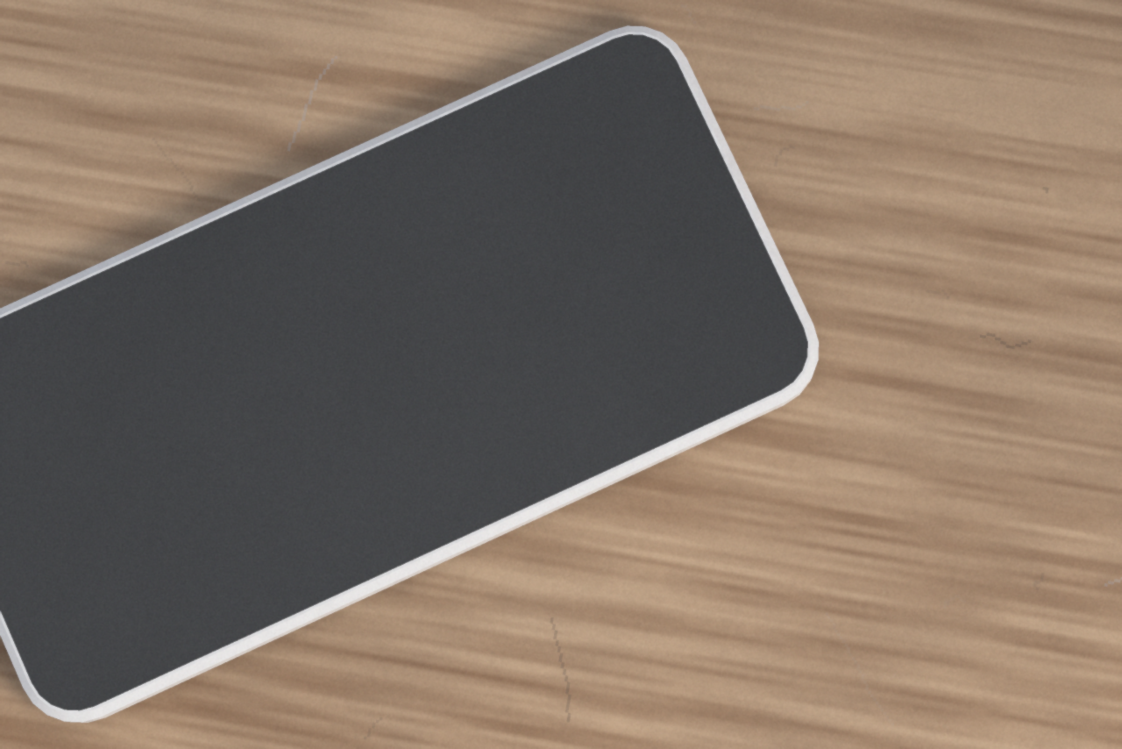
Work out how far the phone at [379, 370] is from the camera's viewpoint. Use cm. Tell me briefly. Somewhere near 56.7 centimetres.
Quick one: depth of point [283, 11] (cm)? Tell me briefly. Approximately 58.5 centimetres.
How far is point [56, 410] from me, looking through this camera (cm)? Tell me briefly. Looks like 56.8 centimetres.
